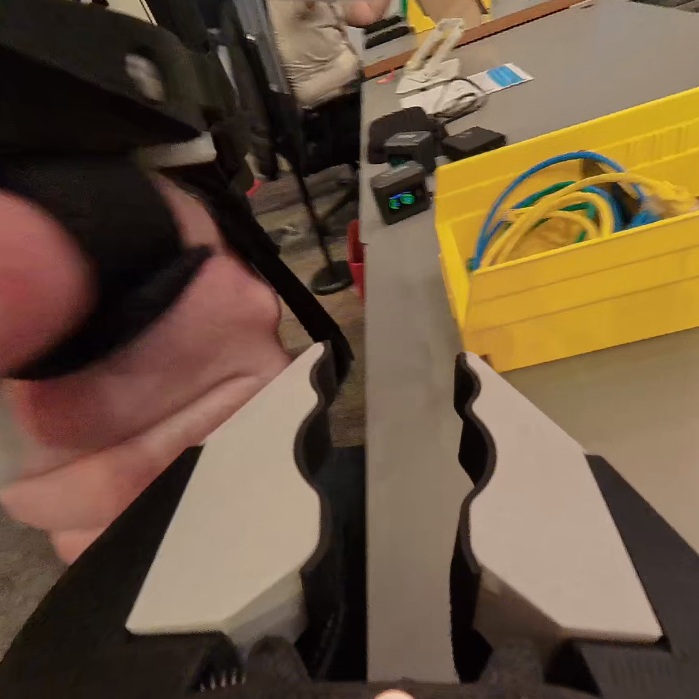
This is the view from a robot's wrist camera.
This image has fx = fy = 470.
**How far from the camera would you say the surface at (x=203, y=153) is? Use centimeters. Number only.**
12.2

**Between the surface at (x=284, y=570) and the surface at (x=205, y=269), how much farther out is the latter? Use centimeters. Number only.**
4.5

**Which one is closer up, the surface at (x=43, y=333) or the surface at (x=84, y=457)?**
surface at (x=43, y=333)

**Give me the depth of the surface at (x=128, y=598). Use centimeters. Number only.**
6.5

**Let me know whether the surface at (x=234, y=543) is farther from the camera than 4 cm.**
Yes.

